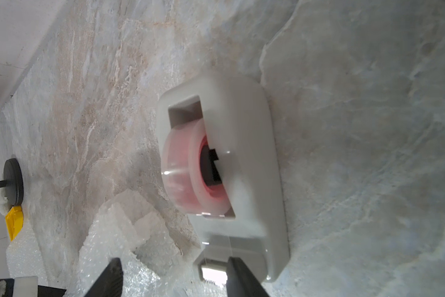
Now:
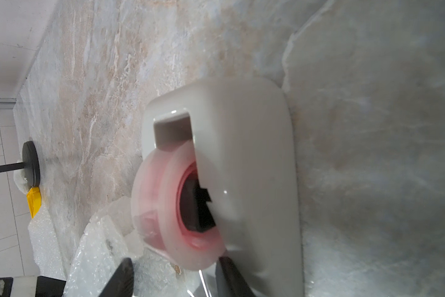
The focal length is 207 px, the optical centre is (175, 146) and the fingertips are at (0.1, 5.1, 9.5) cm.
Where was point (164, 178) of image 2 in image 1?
[190, 147]
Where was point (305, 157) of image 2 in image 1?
[281, 132]
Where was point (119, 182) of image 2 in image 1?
[119, 182]
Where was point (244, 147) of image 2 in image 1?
[241, 120]
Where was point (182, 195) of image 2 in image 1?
[199, 157]
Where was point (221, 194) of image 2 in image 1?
[228, 153]
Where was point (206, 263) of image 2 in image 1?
[223, 209]
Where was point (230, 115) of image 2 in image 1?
[229, 96]
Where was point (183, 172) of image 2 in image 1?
[200, 143]
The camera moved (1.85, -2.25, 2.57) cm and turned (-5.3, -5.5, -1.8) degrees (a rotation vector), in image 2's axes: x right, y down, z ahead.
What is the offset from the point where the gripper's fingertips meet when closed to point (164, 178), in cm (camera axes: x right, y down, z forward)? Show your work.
Same point in image 1: (190, 147)
Lens distortion: small
With the camera's turn undone = (190, 147) rotated by (5.3, 5.5, 1.8) degrees = (211, 128)
Shift in y = 128 − 178 = -50 px
Pixels from centre = 128 − 146 = -18 px
Depth = (focal length × move down − pixels from centre × move ahead) ÷ shift = (207 × (-2.25) − (-18) × 2.57) ÷ (-50) = (-465.75 − (-46.26)) ÷ (-50) = -419.49 ÷ (-50) = 8.4 cm
Right of the camera = (x − centre x) × depth ÷ focal length = (164 − 175) × 8.4 ÷ 207 = -0.4 cm
Down from the camera = (y − centre y) × depth ÷ focal length = (178 − 146) × 8.4 ÷ 207 = 1.3 cm
Offset = (right, down, depth) − fingertips = (-0.4, 1.3, 8.4) − (0.1, 5.1, 9.5) = (-0.5, -3.8, -1.1) cm
If I closed now, would that point be between the fingertips? no
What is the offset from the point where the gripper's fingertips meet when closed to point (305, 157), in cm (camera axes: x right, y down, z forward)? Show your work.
Same point in image 1: (281, 132)
Lens distortion: small
With the camera's turn undone = (281, 132) rotated by (5.3, 5.5, 1.8) degrees = (309, 115)
Shift in y = 115 − 157 = -42 px
Pixels from centre = 115 − 146 = -31 px
Depth = (focal length × move down − pixels from centre × move ahead) ÷ shift = (207 × (-2.25) − (-31) × 2.57) ÷ (-42) = (-465.75 − (-79.67)) ÷ (-42) = -386.08 ÷ (-42) = 9.2 cm
Right of the camera = (x − centre x) × depth ÷ focal length = (305 − 175) × 9.2 ÷ 207 = 5.8 cm
Down from the camera = (y − centre y) × depth ÷ focal length = (157 − 146) × 9.2 ÷ 207 = 0.5 cm
Offset = (right, down, depth) − fingertips = (5.8, 0.5, 9.2) − (0.1, 5.1, 9.5) = (5.7, -4.6, -0.3) cm
If I closed now, would that point be between the fingertips? no
